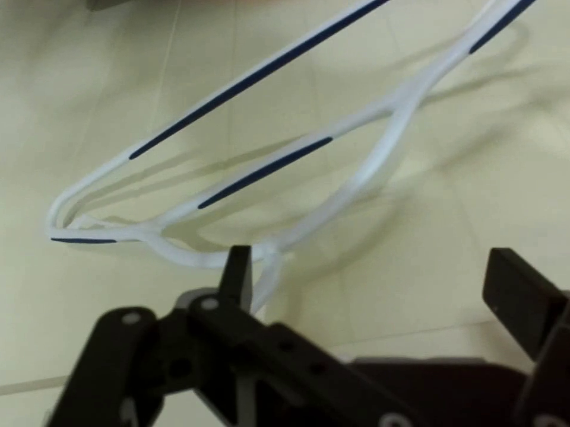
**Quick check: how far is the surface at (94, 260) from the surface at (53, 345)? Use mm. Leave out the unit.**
70

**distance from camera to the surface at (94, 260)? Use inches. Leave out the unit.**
13.7

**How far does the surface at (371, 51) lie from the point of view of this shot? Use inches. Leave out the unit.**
16.3

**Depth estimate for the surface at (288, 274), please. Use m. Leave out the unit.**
0.289

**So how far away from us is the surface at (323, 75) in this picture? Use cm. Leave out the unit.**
41.2

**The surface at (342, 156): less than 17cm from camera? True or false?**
false

